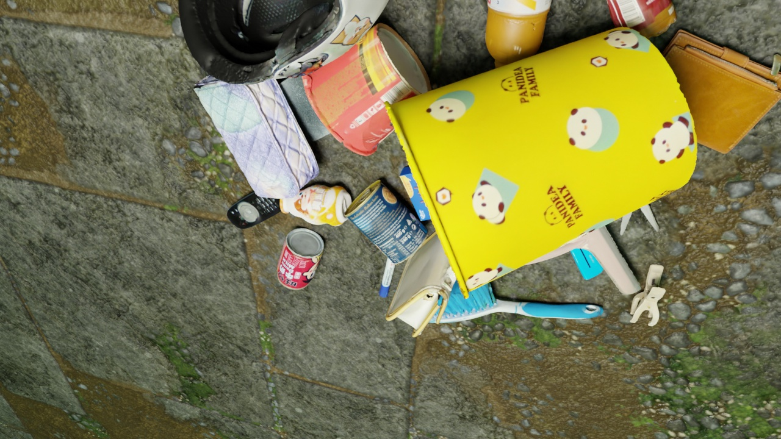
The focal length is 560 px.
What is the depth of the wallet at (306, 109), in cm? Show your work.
Edges: (288, 78), (320, 139)
Physical size ≈ 9.5 cm
Size in the image = √((320 − 288)² + (139 − 78)²) = 69 px
Distance = focal length × physical size / size in the image = 560 × 9.5 / 69 = 77.1 cm
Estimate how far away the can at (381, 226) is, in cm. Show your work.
Edges: (359, 194), (415, 251)
Physical size ≈ 12.0 cm
Size in the image = √((415 − 359)² + (251 − 194)²) = 80 px
Distance = focal length × physical size / size in the image = 560 × 12.0 / 80 = 84.0 cm
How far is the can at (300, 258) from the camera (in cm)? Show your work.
Edges: (309, 229), (289, 289)
Physical size ≈ 10.8 cm
Size in the image = √((309 − 289)² + (289 − 229)²) = 63 px
Distance = focal length × physical size / size in the image = 560 × 10.8 / 63 = 96.0 cm
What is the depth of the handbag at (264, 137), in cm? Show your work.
Edges: (211, 77), (283, 198)
Physical size ≈ 20.4 cm
Size in the image = √((283 − 211)² + (198 − 77)²) = 141 px
Distance = focal length × physical size / size in the image = 560 × 20.4 / 141 = 81.0 cm
